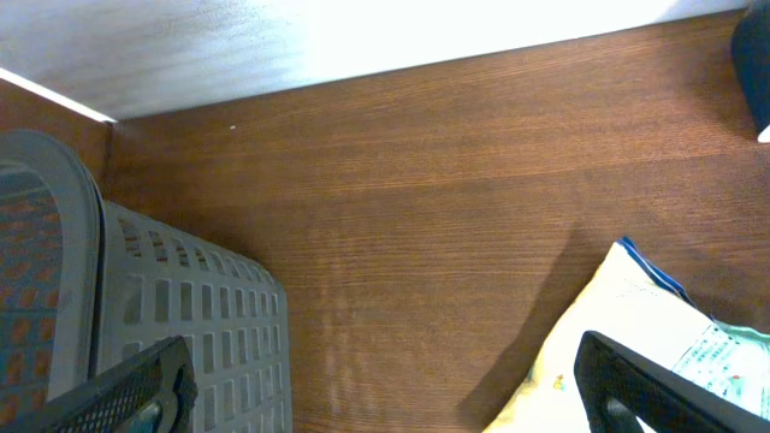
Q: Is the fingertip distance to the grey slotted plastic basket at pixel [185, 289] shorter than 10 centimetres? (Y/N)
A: N
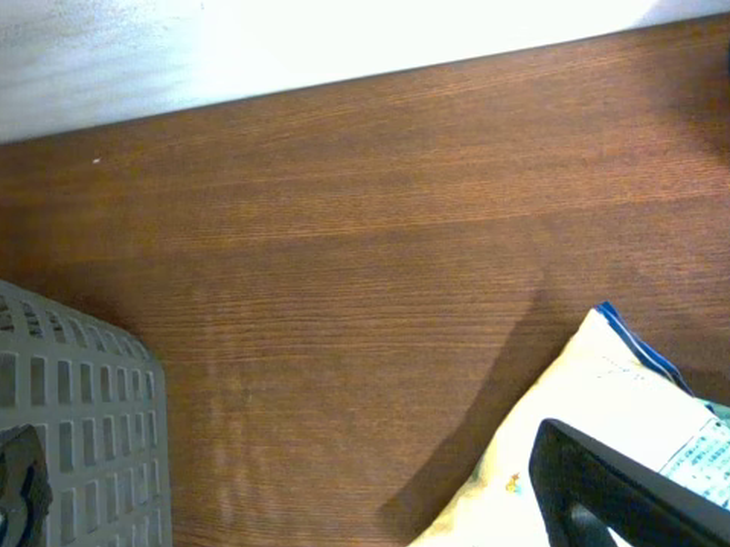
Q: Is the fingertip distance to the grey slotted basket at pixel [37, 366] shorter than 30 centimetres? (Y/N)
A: Y
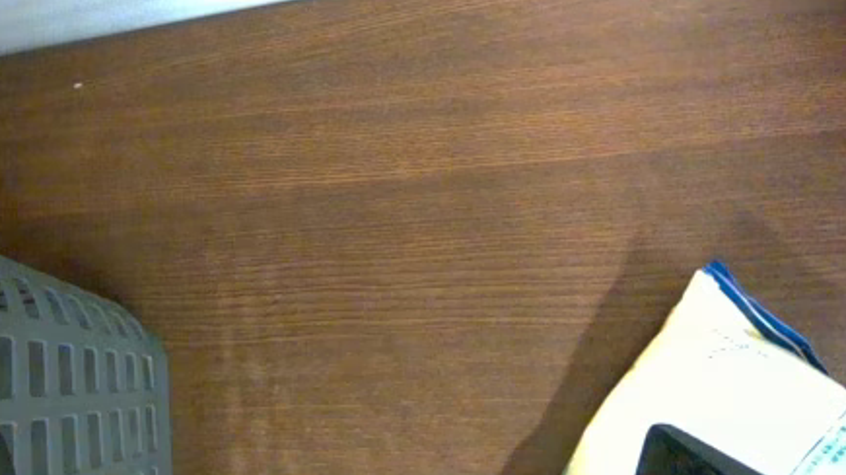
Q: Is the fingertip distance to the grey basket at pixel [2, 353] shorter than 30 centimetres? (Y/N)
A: Y
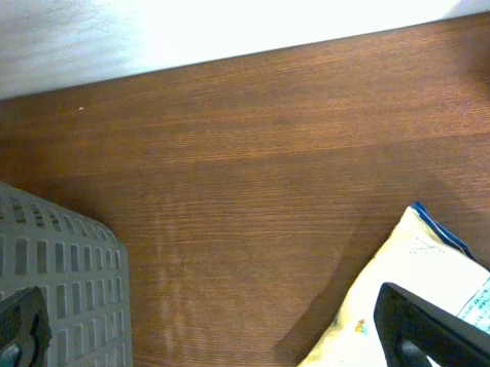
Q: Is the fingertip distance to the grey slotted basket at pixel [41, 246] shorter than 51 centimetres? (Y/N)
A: Y
